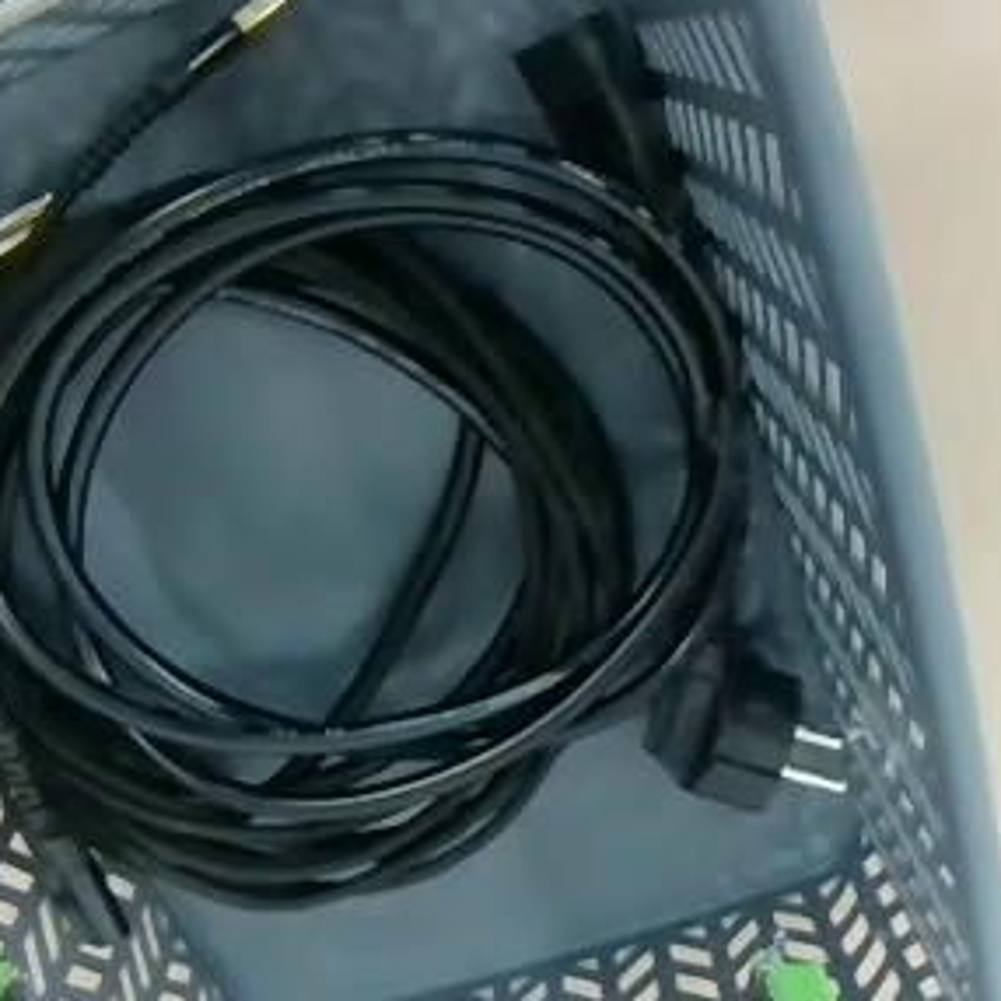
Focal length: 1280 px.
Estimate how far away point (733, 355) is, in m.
0.265
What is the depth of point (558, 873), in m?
0.360
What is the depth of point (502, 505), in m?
0.306
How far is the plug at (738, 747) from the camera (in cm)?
31.1
